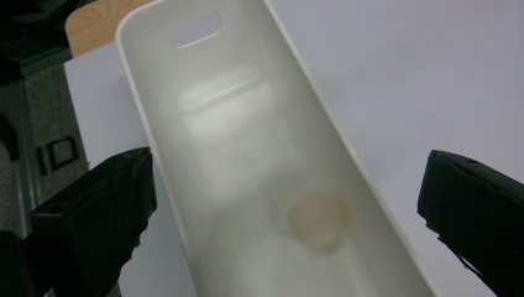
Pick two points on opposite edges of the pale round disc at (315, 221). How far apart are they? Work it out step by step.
True size ≈ 4.3 cm
Edge pixels: (305, 194), (326, 246)
Apparent size = √((326 − 305)² + (246 − 194)²) = 56 px
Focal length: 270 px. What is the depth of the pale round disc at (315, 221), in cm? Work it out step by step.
Depth = focal length × true size ÷ apparent size = 270 × 4.3 ÷ 56 = 20.7 cm
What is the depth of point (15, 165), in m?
1.026
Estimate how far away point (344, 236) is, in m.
0.207
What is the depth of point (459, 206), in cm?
7.2
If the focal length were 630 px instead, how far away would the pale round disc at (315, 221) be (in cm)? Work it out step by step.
Depth = focal length × true size ÷ apparent size = 630 × 4.3 ÷ 56 = 48.4 cm
